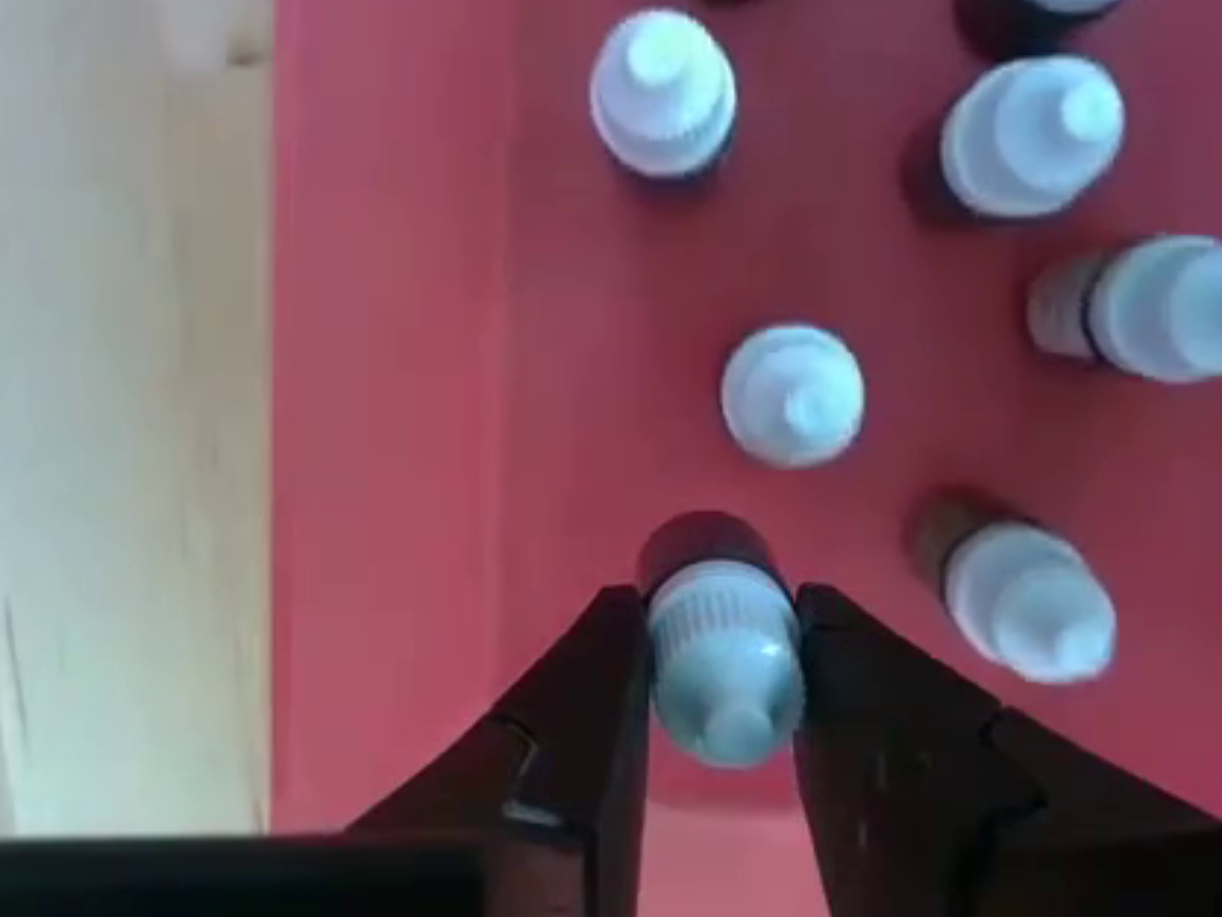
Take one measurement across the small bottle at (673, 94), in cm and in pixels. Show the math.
Real span ≈ 1.7 cm
Opposite edges: (591, 94), (735, 94)
Span in the image = 735 − 591 = 144 px
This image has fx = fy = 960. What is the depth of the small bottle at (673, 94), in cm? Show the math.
Depth = focal length × real span ÷ span in the image = 960 × 1.7 ÷ 144 = 11.3 cm
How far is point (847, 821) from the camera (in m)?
0.087
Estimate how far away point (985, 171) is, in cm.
11.2
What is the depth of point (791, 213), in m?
0.148
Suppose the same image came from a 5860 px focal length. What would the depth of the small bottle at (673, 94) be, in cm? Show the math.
Depth = focal length × real span ÷ span in the image = 5860 × 1.7 ÷ 144 = 69.2 cm
